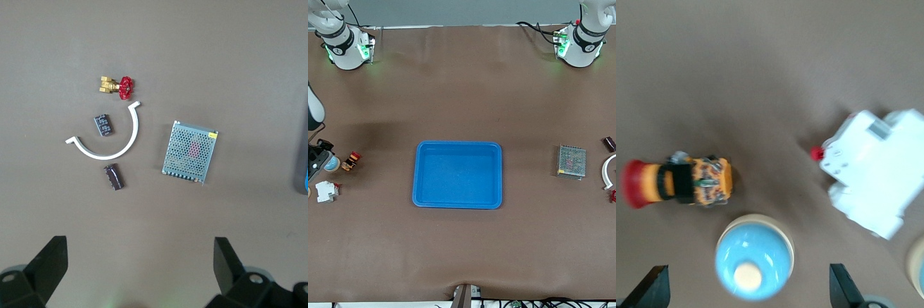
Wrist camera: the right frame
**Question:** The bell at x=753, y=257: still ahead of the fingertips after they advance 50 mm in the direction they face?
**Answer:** No

